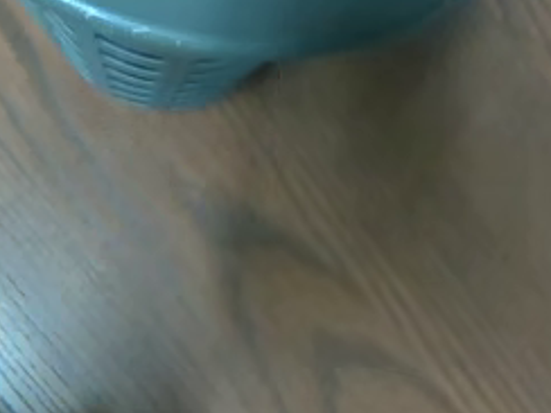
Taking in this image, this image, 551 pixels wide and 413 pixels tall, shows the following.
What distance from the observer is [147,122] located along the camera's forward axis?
1.312ft

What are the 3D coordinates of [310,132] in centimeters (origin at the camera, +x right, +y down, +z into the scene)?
(2.0, -4.3, 41.9)

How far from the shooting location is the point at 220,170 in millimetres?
405

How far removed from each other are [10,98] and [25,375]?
0.473 feet

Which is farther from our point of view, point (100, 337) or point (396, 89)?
point (396, 89)

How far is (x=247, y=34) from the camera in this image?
13.8cm

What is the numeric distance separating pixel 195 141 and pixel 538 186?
21.0cm

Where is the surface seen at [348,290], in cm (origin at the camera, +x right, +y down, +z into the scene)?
(4.1, 4.7, 41.3)

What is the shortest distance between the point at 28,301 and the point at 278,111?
169 mm

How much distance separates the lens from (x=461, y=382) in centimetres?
42.1

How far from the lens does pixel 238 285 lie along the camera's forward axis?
0.400 metres

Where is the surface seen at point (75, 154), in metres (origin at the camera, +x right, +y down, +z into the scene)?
(-0.106, -0.028, 0.390)

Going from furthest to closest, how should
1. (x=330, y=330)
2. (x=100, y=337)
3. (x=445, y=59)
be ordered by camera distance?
(x=445, y=59) > (x=330, y=330) > (x=100, y=337)

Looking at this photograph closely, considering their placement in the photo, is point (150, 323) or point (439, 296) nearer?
point (150, 323)

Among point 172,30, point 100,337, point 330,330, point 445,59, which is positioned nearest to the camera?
point 172,30

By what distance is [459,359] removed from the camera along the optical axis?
422 mm

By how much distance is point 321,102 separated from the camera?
42.2cm

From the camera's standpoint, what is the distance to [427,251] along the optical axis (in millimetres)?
426

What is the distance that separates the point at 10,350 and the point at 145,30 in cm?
28.3

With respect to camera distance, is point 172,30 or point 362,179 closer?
point 172,30

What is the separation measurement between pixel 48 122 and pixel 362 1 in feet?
0.921

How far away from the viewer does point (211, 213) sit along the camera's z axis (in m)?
0.402

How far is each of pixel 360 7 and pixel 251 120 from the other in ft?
0.886
